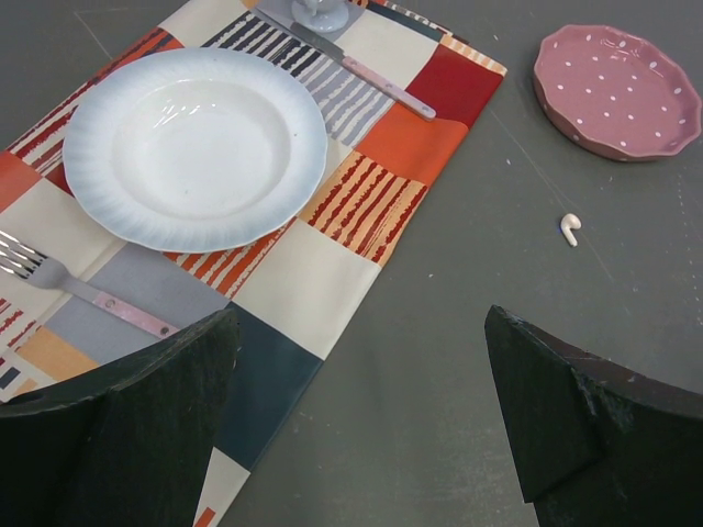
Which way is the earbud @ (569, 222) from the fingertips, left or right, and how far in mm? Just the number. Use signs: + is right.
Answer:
200
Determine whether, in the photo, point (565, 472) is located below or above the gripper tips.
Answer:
Below.
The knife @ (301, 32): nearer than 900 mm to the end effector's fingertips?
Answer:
Yes.
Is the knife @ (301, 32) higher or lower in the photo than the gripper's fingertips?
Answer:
Higher.
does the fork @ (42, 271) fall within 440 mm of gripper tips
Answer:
Yes.
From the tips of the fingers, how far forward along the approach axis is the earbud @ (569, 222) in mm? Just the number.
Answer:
214
